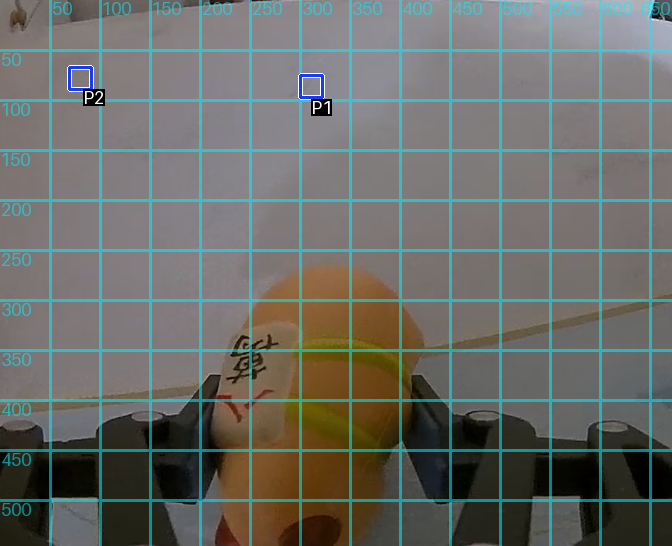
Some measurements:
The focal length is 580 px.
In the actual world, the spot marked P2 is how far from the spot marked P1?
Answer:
14.4 cm
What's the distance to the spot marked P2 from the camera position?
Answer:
32.2 cm
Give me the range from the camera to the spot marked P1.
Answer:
32.0 cm
